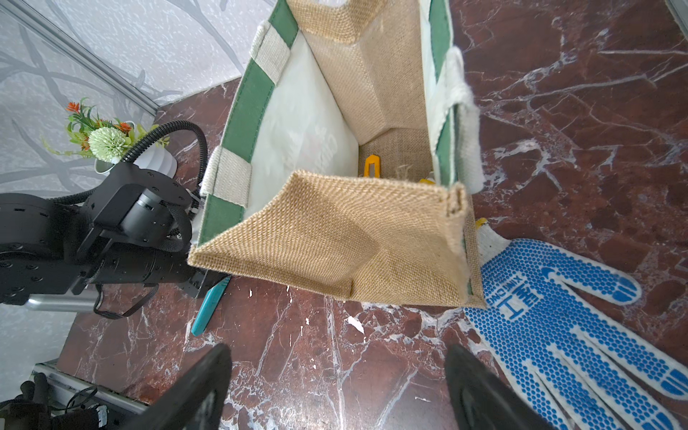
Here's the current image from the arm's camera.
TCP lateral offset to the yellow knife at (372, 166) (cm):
right 5.6
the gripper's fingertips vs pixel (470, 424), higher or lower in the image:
higher
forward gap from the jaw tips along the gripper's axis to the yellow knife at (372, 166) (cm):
31.8
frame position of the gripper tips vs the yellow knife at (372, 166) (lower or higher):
lower
